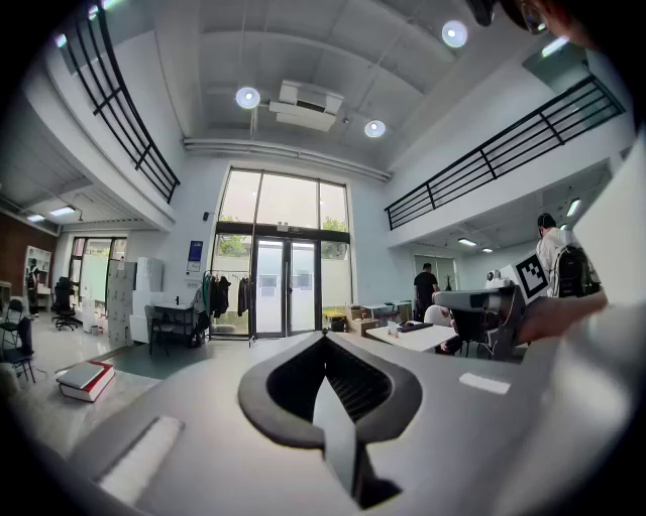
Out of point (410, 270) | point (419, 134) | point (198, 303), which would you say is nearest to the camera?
point (198, 303)

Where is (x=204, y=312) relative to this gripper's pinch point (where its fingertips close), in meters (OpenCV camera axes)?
(-2.285, 1.005, 2.305)

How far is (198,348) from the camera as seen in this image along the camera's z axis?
212.5 centimetres

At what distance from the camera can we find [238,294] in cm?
263.3

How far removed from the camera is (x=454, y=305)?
0.199 m

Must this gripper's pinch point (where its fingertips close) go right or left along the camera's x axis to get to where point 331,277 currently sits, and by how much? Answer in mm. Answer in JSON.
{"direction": "right", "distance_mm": 224}

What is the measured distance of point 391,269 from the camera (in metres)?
4.283

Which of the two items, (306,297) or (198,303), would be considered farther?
(306,297)

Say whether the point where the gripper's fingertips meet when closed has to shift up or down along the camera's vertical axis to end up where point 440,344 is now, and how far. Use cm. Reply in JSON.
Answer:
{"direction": "down", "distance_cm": 60.4}

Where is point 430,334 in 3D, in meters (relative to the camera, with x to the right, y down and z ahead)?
(0.980, 0.693, 1.134)

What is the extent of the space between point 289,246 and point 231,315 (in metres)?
2.149

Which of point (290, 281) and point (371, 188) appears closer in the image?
point (290, 281)

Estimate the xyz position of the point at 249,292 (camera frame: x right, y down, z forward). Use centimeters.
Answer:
(-153.5, 73.2, 299.8)

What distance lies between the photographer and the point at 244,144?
3.193 metres

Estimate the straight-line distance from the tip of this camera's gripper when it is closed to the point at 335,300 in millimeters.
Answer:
3901

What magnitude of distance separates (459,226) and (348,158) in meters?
3.634

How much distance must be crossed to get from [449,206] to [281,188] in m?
4.206

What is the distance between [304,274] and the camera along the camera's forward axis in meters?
3.740

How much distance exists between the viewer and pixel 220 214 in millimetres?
3289

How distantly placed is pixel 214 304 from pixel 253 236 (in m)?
1.757

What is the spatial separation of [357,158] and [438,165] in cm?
246.8

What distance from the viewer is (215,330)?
287.6cm

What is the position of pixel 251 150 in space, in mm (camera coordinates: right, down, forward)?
(-1883, -2873, 3349)

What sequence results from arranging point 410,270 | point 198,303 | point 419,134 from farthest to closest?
point 410,270 > point 419,134 > point 198,303

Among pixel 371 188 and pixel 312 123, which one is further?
pixel 371 188

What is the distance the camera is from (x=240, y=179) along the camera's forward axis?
365.1 cm

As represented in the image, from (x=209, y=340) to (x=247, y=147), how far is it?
4.737 m
